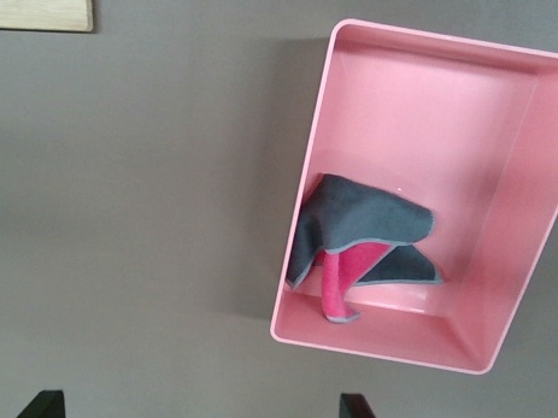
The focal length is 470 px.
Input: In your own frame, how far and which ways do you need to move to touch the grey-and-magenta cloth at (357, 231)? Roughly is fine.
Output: 15 cm to the right / 2 cm up / 37 cm forward.
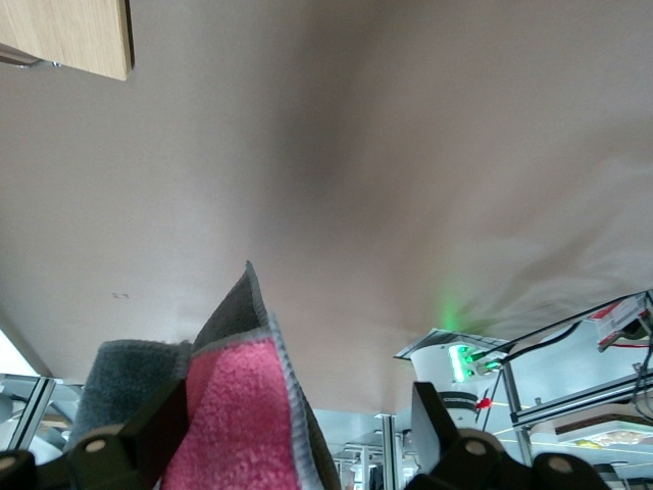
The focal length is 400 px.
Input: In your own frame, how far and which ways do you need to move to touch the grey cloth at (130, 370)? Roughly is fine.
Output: 8 cm to the left / 0 cm up / 1 cm forward.
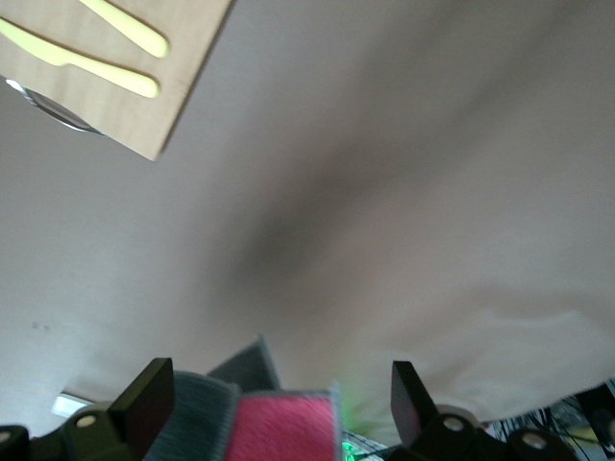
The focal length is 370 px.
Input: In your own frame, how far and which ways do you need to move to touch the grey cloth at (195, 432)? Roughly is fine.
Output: 5 cm to the left / 4 cm down / 1 cm forward.
